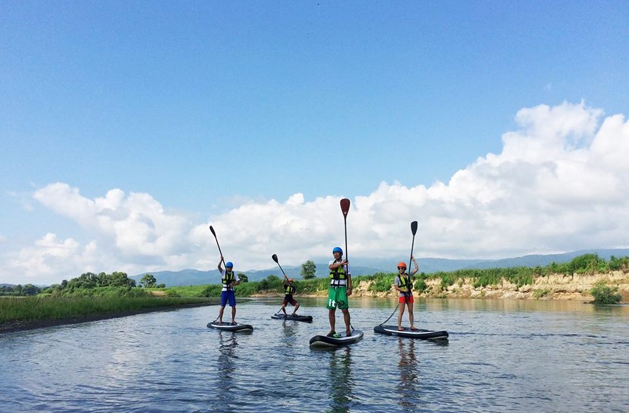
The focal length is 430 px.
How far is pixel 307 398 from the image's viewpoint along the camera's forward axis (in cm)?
818

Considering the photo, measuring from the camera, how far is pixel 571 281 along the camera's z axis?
47938 mm

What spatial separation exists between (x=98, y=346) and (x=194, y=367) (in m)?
5.70

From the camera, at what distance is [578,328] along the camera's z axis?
64.0ft

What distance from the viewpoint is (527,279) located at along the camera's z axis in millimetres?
52625

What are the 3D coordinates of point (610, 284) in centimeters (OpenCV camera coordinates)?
(3010, 790, 4366)

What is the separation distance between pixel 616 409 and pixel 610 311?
2750 centimetres

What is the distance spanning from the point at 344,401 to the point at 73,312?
23769mm

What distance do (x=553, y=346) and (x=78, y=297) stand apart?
31969 millimetres

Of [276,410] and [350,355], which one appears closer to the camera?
[276,410]

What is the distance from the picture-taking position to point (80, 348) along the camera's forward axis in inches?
568

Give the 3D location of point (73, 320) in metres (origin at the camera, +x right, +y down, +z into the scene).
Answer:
(-13.62, 6.45, 24.20)

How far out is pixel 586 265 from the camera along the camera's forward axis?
47.5m

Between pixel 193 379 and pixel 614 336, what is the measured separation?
1609 cm

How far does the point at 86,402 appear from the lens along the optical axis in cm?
802

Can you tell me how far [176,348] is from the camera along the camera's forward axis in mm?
14609

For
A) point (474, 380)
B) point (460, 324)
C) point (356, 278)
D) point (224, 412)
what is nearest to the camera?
point (224, 412)

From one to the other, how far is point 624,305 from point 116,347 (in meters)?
39.9

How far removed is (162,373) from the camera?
10.5m

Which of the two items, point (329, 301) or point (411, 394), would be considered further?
point (329, 301)

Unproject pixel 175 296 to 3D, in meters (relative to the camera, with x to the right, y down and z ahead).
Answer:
(-24.40, 15.79, 75.19)

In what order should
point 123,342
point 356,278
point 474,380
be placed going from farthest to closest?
point 356,278 > point 123,342 > point 474,380

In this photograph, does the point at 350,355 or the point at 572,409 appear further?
the point at 350,355
